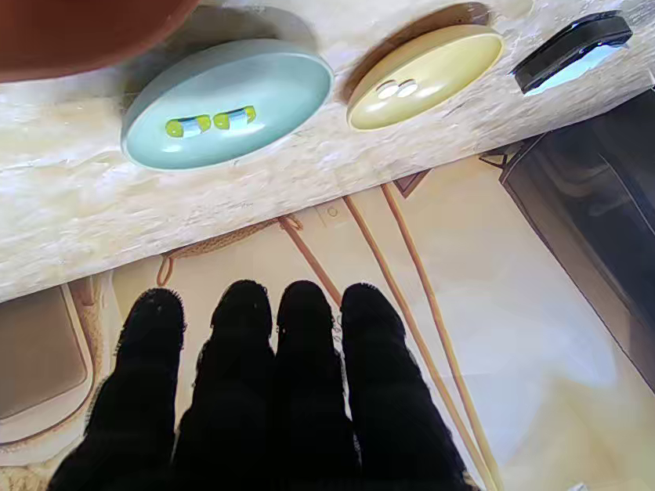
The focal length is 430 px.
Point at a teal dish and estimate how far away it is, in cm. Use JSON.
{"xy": [244, 90], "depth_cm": 20.2}
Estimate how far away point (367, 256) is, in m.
0.59
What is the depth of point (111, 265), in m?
0.46
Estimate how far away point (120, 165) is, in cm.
24.5
